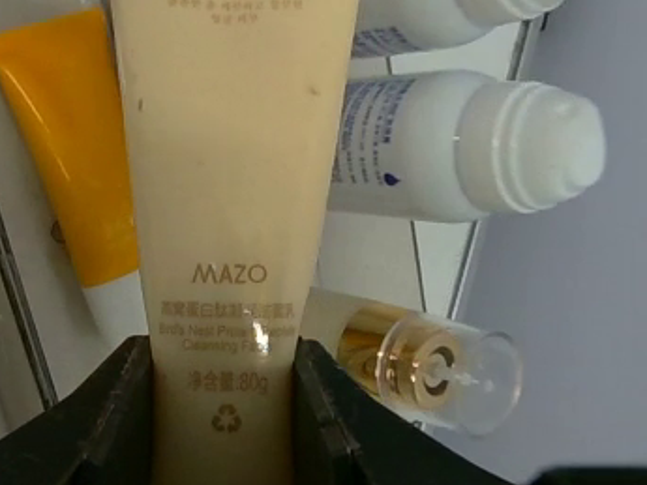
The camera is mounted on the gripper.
Along the viewing direction, how far away is point [282, 0]? I need it in millimetres. Roughly is fine.
Somewhere near 113 mm.
Okay, point [501, 246] versus point [437, 416]: which one's closer to the camera?
Point [437, 416], by the look of it.
Could you estimate how far point [586, 319] is from the camera? I need it in millimetres. Roughly is fine.
The camera is 431 mm from point [586, 319].
